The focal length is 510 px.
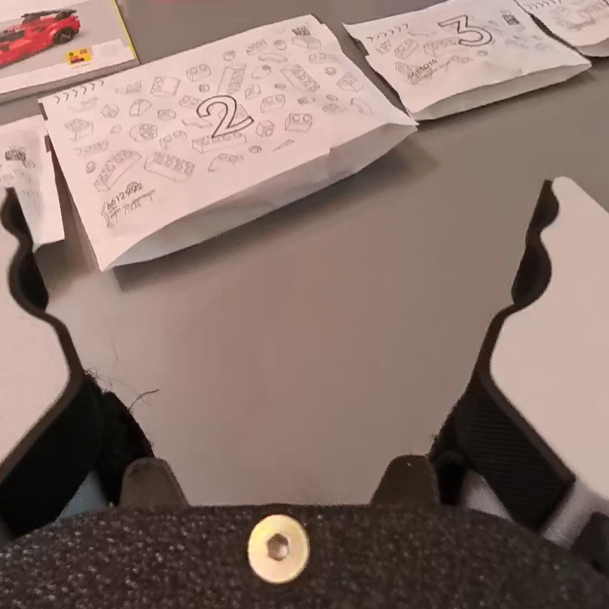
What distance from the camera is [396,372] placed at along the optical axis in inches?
10.03

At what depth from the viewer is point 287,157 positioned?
0.885 ft

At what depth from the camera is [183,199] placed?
258 millimetres

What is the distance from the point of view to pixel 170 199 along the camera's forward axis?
0.259m

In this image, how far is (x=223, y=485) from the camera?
233 millimetres

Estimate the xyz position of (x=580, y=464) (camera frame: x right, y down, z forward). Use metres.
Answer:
(0.032, 0.017, 0.067)

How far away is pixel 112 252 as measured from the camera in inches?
10.05

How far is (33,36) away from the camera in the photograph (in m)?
0.340

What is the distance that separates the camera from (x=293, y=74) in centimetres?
30.3

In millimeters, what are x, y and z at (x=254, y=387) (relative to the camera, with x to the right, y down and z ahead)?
(-25, 34, 250)

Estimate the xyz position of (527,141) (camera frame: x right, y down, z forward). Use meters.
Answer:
(0.140, -0.106, 0.314)

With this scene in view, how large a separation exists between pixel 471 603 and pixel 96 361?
0.229 meters

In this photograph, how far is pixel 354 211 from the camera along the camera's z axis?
0.290m
